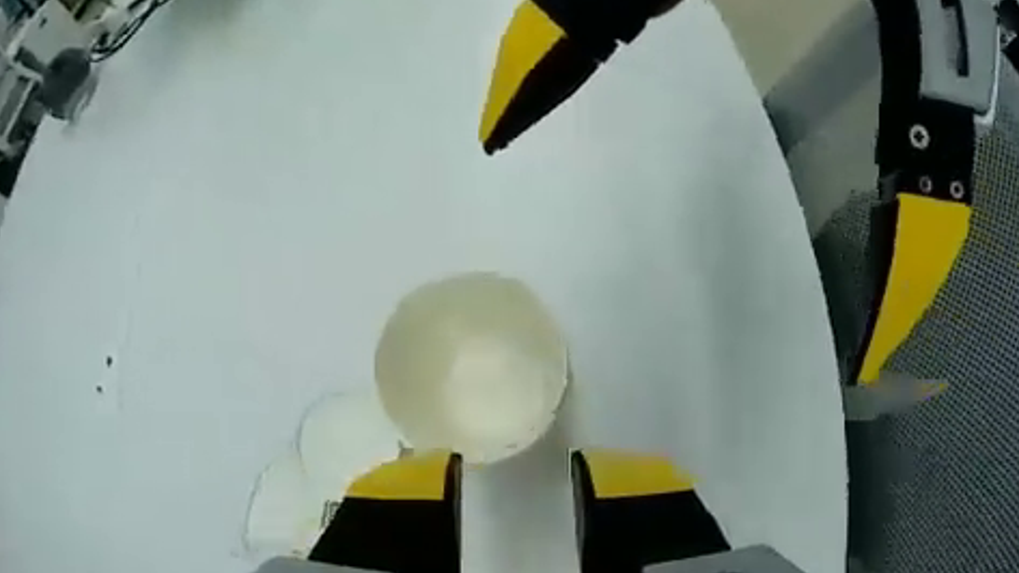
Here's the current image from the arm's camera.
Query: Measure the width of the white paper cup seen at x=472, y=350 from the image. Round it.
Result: 7 centimeters.
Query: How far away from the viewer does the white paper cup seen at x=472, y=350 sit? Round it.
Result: 18 centimeters.
